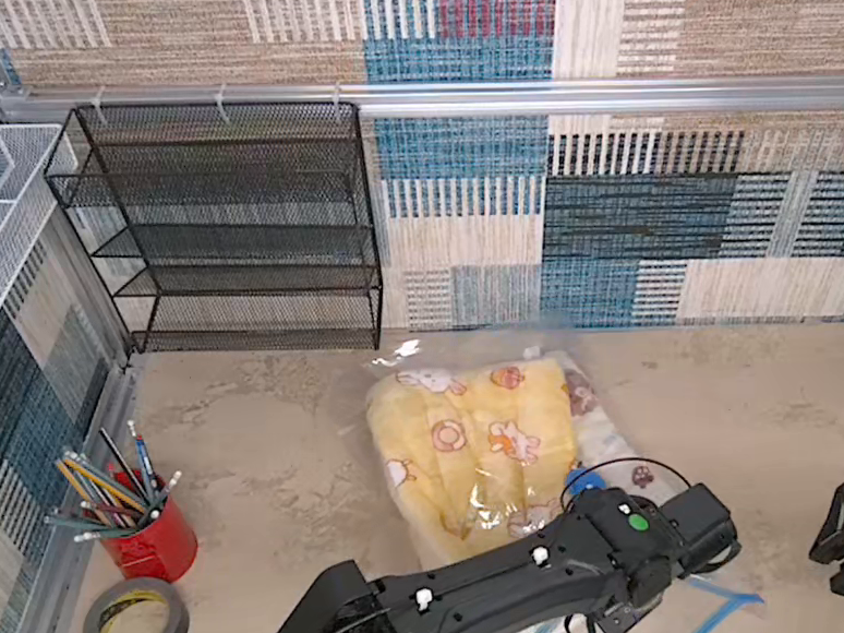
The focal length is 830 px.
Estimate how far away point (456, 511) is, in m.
0.95
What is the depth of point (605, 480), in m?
1.01
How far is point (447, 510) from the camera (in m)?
0.94
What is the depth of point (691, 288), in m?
1.22
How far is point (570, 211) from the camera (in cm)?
111.3
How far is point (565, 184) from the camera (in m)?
1.08
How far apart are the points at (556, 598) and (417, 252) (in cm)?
70.6
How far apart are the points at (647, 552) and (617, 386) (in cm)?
56.7
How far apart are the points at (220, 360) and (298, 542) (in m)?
0.34
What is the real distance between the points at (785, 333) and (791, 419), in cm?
17.7
